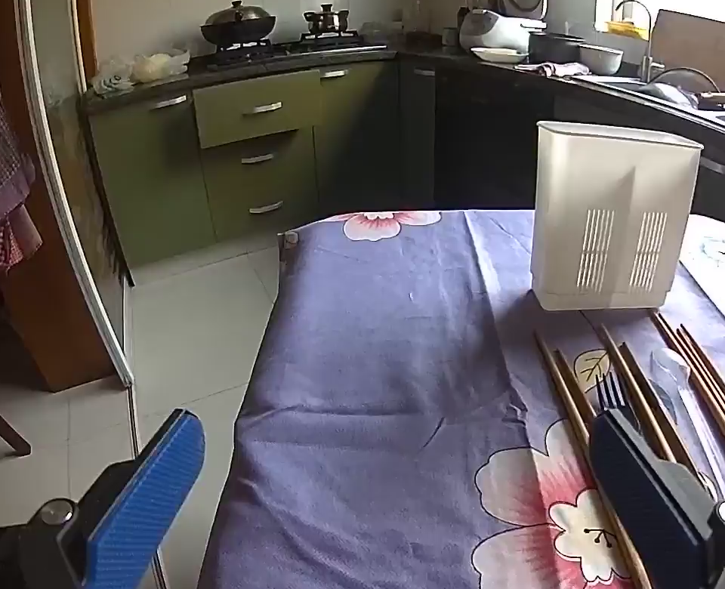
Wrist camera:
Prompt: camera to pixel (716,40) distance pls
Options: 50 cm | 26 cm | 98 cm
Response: 98 cm

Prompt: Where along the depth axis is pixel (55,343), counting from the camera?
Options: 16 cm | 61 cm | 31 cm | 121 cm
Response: 121 cm

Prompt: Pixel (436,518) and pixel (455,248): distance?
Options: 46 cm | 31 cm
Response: 31 cm

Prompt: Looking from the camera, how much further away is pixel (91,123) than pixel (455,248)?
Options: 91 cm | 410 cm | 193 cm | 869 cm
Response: 91 cm

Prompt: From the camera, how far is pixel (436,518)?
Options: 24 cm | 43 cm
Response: 24 cm

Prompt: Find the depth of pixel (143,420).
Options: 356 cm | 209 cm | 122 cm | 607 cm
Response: 122 cm

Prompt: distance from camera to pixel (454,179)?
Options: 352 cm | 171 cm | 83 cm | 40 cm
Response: 171 cm

